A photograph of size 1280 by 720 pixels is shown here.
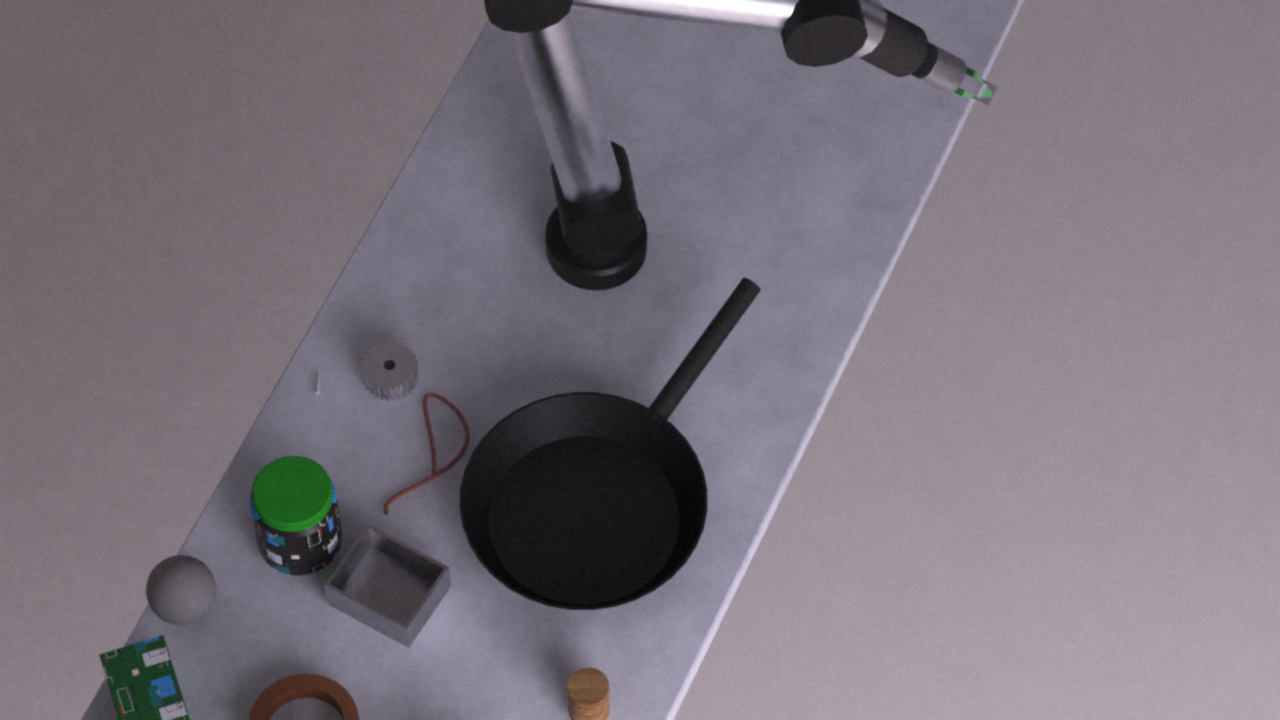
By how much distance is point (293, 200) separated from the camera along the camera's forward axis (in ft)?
14.339

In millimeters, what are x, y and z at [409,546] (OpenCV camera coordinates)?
(-221, 179, 3393)

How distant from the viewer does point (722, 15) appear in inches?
127.14

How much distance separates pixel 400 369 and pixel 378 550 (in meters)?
0.194

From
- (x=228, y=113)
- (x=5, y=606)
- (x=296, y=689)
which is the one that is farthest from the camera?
(x=228, y=113)

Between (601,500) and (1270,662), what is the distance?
0.985m

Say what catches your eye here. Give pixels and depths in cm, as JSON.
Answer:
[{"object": "pan", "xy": [593, 489], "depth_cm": 346.8}, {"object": "jar", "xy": [296, 515], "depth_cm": 333.9}]

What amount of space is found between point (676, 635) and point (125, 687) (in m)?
0.526

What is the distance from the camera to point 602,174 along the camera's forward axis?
3.452 m

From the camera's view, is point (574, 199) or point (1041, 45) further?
point (1041, 45)

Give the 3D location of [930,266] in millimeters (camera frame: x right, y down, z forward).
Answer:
(355, -114, 4326)

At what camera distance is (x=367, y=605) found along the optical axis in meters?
3.360

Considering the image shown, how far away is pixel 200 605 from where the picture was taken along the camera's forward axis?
335.4 centimetres

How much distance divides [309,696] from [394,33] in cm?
136.3

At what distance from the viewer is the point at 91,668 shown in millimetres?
4042

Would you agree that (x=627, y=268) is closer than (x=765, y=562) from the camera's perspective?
Yes

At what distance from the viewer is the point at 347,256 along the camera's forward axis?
4.329 meters

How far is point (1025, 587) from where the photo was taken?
4.101 m
